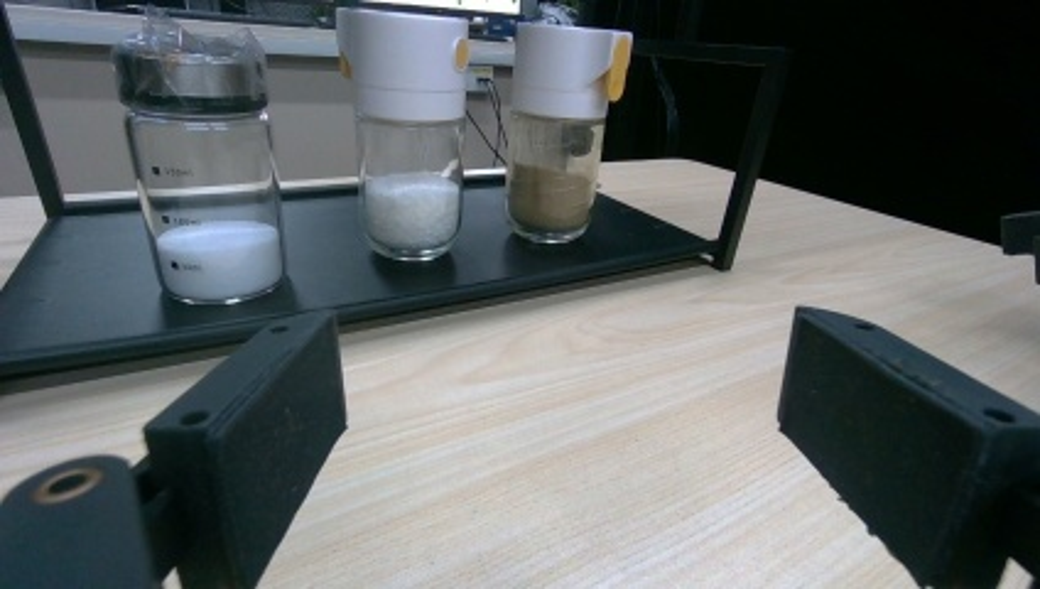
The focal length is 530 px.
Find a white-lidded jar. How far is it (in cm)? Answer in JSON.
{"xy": [403, 50], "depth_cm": 25.0}
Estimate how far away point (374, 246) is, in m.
0.311
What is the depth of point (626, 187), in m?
0.562
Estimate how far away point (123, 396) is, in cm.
20.1
